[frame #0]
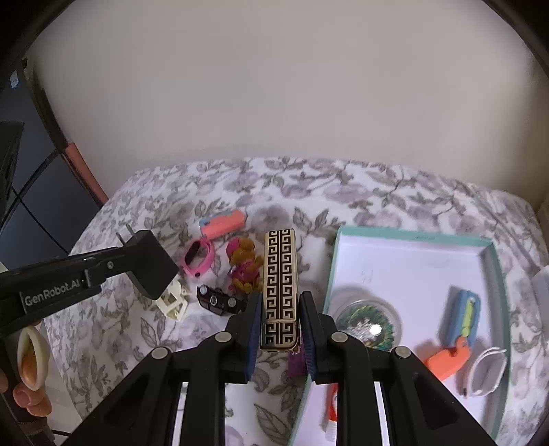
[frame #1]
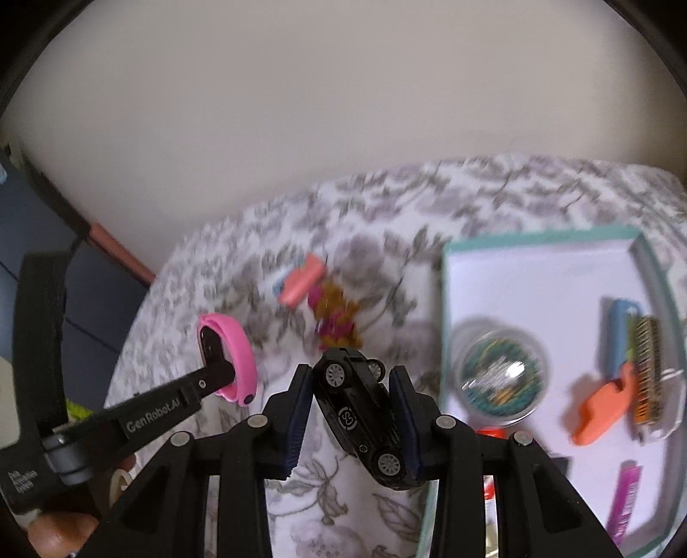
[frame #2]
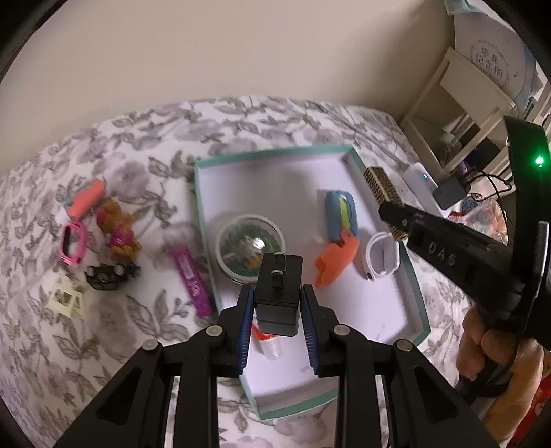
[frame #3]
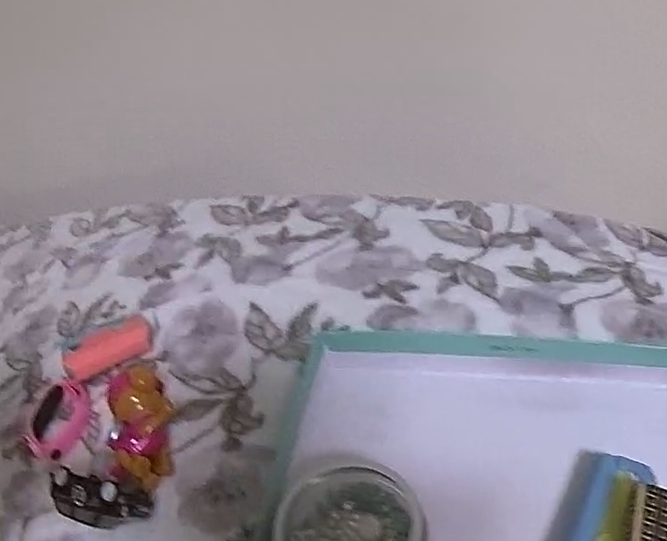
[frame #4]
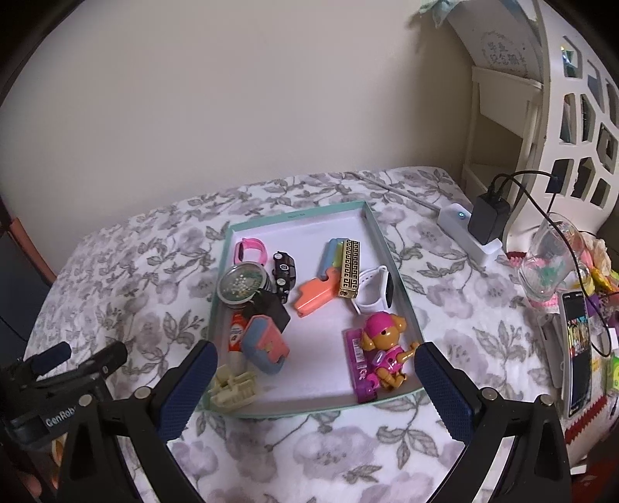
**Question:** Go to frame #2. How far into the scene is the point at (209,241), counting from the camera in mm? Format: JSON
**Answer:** {"estimate_mm": 229}

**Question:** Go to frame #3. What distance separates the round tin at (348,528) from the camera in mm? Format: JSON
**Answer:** {"estimate_mm": 227}

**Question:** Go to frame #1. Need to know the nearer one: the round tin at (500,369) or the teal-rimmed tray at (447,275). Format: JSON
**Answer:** {"estimate": "round tin"}

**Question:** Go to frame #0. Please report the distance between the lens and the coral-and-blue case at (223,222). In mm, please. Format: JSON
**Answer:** {"estimate_mm": 311}

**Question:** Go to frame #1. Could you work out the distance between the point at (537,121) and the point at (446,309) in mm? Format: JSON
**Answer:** {"estimate_mm": 331}

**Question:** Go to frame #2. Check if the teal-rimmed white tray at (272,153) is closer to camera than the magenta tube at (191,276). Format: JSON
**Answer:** {"estimate": false}

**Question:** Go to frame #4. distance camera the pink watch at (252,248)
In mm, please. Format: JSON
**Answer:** {"estimate_mm": 377}

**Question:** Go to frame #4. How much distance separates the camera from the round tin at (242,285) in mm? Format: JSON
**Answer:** {"estimate_mm": 293}

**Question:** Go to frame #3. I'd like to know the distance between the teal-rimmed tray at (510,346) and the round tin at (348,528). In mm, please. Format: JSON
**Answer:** {"estimate_mm": 142}

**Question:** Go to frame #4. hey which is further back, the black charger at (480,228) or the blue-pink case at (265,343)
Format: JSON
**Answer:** {"estimate": "black charger"}

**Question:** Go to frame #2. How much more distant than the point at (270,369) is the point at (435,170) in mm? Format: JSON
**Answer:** {"estimate_mm": 205}

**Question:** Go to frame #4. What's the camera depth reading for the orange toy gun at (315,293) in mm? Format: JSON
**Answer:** {"estimate_mm": 277}

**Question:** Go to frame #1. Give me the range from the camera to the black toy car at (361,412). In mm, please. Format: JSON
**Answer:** {"estimate_mm": 99}

